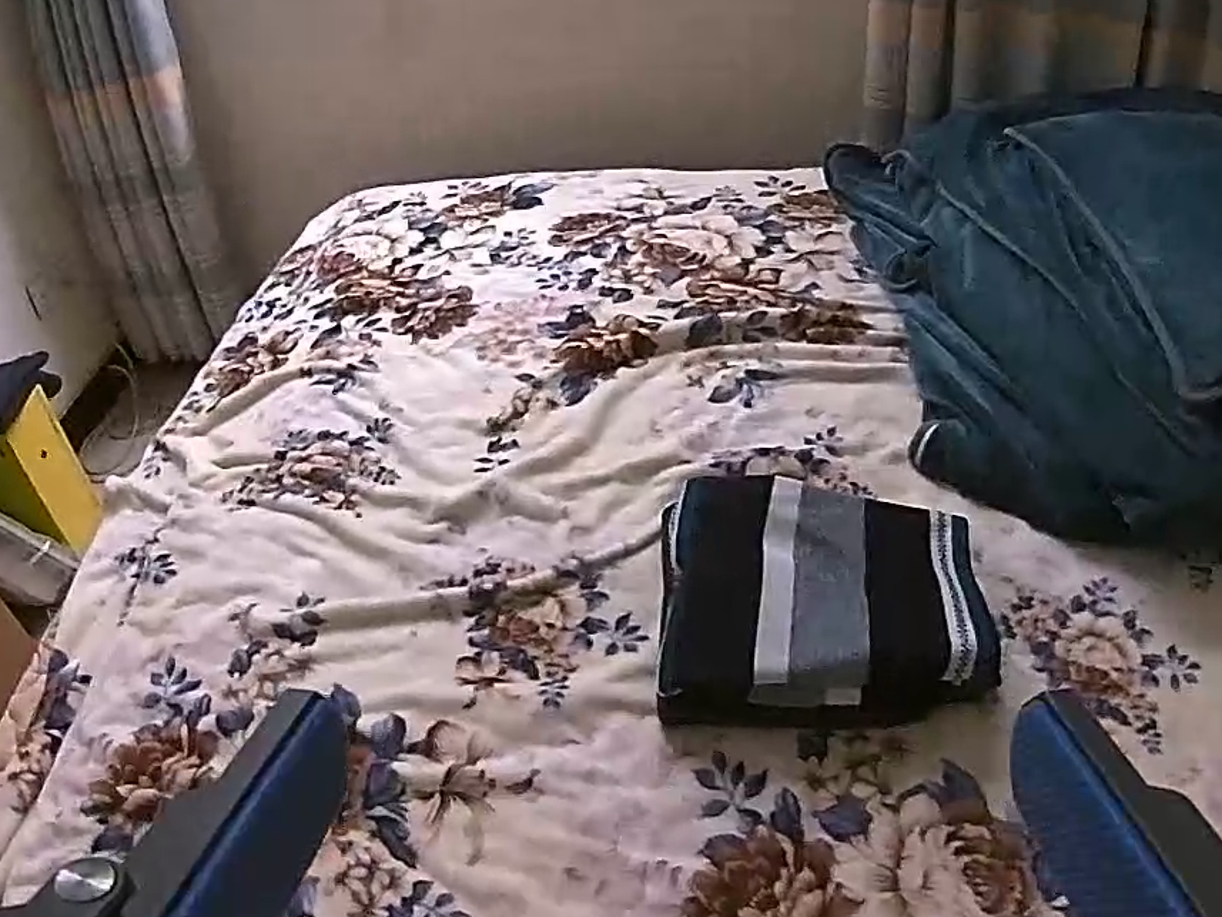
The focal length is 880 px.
the striped garment width estimate = 27.8 centimetres.
farther item, the striped garment vs the yellow box = The yellow box.
